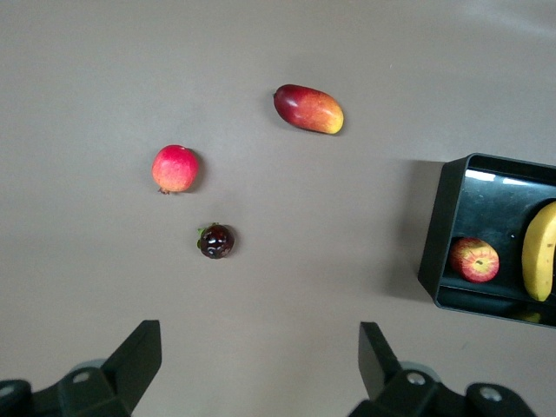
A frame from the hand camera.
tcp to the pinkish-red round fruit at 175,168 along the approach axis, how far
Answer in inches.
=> 15.4 in from the fingertips.
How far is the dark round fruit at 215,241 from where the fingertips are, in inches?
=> Around 16.7 in, I'd say.
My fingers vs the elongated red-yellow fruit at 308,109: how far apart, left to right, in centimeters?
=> 5.4 cm to the right, roughly.
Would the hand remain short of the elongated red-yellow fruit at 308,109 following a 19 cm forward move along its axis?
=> Yep
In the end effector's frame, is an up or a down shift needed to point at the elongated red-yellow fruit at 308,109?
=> It's up in the gripper's frame.
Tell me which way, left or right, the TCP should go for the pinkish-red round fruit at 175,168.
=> Left, as far as I can tell.
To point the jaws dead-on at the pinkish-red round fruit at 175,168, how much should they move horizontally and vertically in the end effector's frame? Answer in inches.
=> The gripper should go 6.4 in to the left and 3.9 in up.
